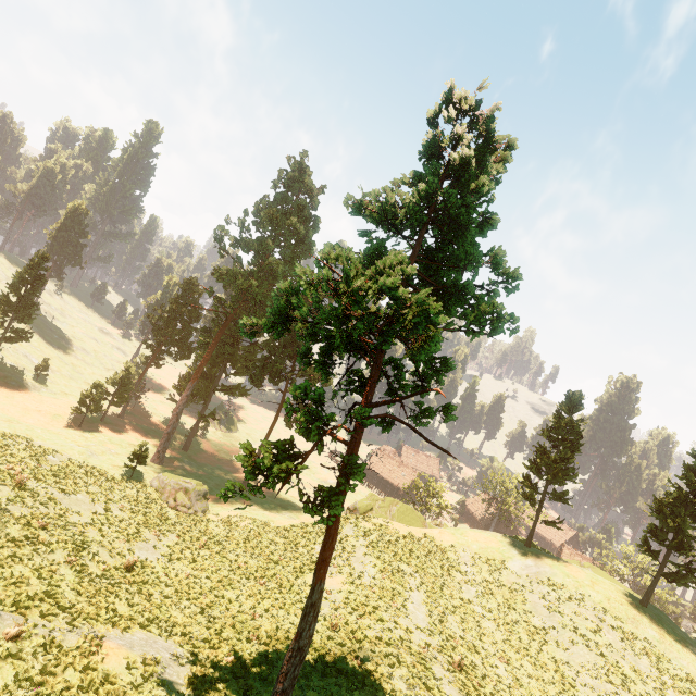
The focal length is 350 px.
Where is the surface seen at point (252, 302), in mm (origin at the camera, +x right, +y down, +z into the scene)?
(-11442, -5427, 41844)

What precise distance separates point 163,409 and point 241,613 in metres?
60.9

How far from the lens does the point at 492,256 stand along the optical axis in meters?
12.1

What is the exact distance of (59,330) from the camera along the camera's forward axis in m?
73.8

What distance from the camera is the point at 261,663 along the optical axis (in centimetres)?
1523

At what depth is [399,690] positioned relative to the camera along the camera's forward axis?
14.9 m

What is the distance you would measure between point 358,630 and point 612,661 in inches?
741

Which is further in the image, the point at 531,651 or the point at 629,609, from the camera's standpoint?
the point at 629,609

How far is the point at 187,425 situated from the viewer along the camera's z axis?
2677 inches

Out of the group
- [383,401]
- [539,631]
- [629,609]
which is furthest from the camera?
[629,609]

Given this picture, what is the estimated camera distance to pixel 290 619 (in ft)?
63.4

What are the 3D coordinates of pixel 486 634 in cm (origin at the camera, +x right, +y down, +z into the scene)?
(977, 2020, 2453)

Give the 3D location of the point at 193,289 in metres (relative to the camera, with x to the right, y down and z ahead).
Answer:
(-24.46, -9.18, 54.94)

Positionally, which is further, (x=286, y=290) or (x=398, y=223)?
(x=398, y=223)

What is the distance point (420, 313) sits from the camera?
9125 millimetres

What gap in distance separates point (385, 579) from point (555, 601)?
14.3 meters

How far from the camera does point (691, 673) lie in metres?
24.0

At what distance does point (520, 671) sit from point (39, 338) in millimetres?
82566

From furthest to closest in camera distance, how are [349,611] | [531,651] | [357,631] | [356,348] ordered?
1. [531,651]
2. [349,611]
3. [357,631]
4. [356,348]

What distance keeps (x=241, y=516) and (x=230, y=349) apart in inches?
895

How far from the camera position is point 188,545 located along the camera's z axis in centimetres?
2533

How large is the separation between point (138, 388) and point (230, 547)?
4480 centimetres

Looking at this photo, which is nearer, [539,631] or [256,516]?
[539,631]
